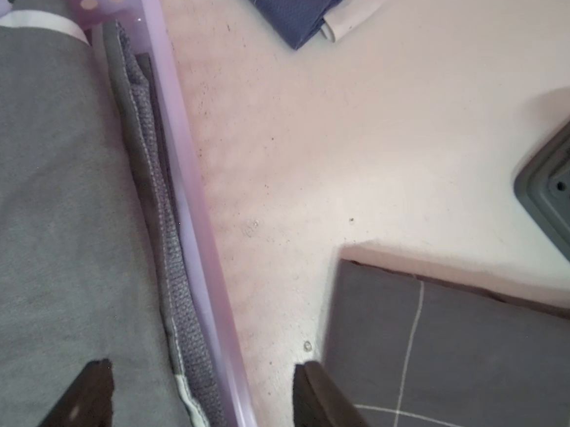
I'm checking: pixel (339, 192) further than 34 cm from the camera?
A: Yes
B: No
B

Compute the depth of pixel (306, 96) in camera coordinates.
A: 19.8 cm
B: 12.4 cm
A

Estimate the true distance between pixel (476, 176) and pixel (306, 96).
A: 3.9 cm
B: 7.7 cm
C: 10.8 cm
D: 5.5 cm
C

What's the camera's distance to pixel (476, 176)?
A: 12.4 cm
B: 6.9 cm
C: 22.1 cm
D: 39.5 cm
C

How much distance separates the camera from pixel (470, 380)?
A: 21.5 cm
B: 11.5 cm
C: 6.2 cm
A

